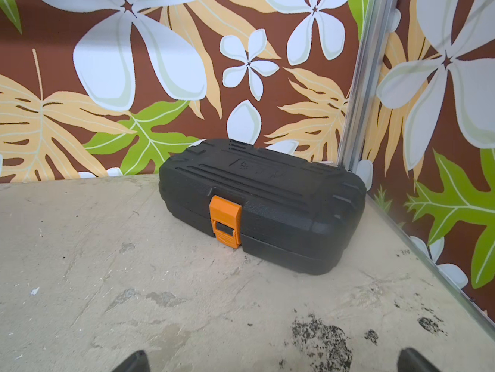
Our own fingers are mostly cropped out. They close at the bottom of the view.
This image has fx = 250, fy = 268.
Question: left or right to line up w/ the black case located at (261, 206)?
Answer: Left

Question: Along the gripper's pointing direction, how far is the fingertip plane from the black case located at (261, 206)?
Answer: 17.0 cm

